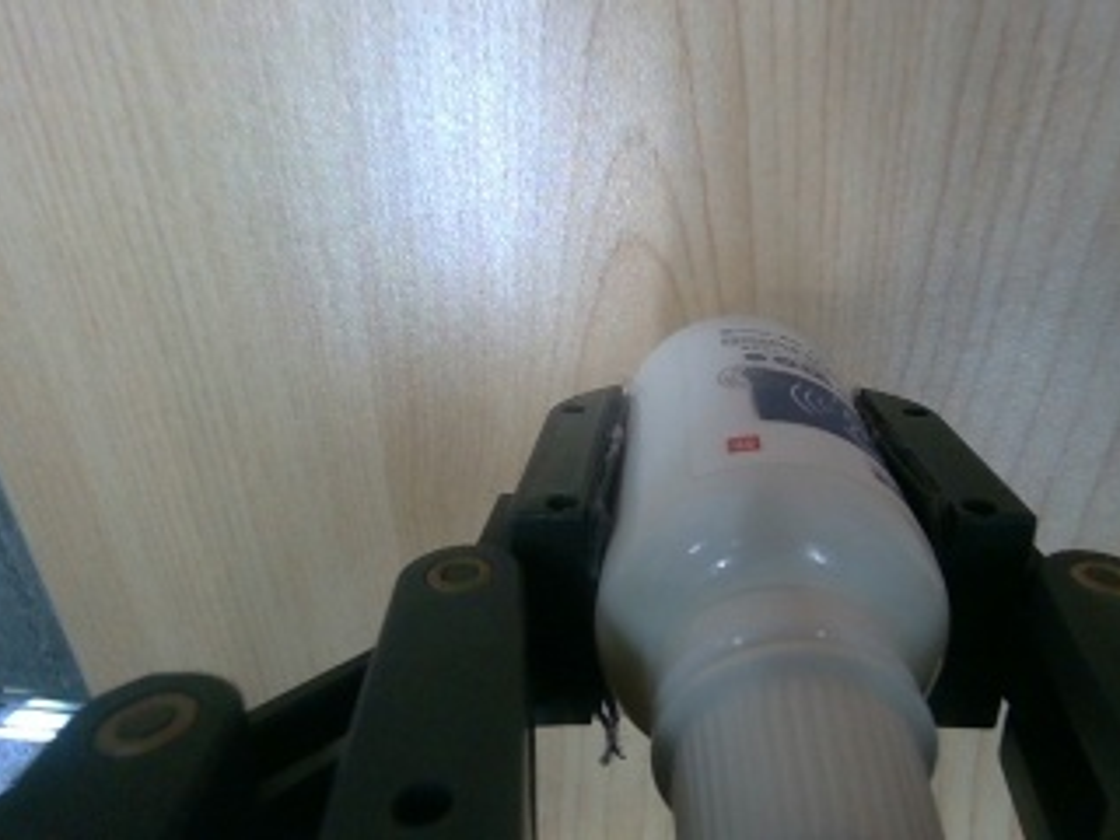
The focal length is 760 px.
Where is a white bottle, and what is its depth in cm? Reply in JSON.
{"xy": [771, 617], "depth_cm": 6.2}
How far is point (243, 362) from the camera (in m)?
0.13
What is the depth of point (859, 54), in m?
0.11
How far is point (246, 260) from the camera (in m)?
0.12
